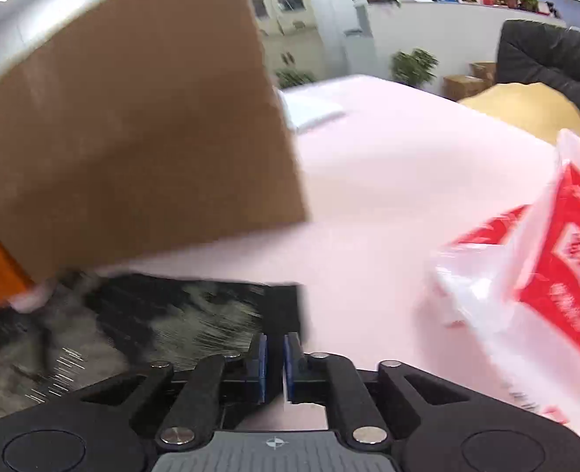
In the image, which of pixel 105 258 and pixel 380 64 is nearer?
pixel 105 258

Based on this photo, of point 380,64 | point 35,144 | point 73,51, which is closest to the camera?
point 73,51

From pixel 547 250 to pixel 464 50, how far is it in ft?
11.107

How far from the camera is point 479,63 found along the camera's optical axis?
8.104 feet

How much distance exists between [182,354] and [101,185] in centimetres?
19.9

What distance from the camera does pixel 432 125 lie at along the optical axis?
48.2 centimetres

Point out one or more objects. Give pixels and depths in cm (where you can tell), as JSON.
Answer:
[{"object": "brown cardboard box", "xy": [130, 136], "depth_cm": 27.1}, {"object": "red-and-white plastic bag", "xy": [568, 268]}]

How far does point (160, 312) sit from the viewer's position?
0.268 meters

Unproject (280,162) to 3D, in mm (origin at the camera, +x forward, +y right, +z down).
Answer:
(300, -9, -68)

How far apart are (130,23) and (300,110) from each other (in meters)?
0.483

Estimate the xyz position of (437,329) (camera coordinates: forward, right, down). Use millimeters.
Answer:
(196, 100, 61)

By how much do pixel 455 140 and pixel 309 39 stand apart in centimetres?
340.8

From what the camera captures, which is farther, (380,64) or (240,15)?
(380,64)

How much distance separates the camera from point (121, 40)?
215 mm

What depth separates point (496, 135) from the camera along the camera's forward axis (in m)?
0.418

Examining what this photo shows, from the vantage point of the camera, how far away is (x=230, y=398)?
0.273 ft

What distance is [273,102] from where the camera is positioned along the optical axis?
10.42 inches

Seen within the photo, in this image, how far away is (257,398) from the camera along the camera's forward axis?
8.5 cm
